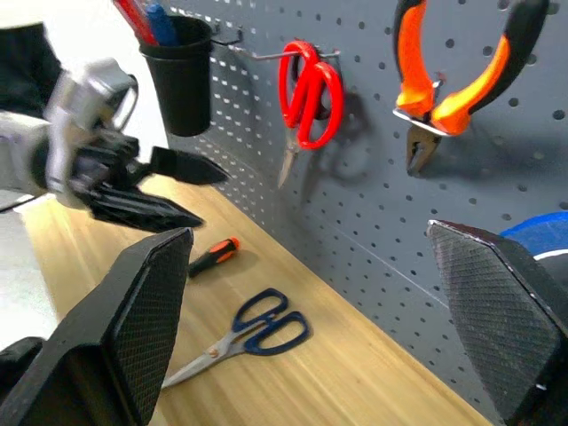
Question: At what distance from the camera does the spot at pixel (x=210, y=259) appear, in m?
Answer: 0.484

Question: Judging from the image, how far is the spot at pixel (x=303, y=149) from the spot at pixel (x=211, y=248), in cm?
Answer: 20.4

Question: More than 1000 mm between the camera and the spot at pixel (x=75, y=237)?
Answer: No

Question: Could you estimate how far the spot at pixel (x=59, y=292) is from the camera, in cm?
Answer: 44.7

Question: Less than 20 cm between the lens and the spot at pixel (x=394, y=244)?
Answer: No

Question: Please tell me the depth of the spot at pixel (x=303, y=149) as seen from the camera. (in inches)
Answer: 15.0

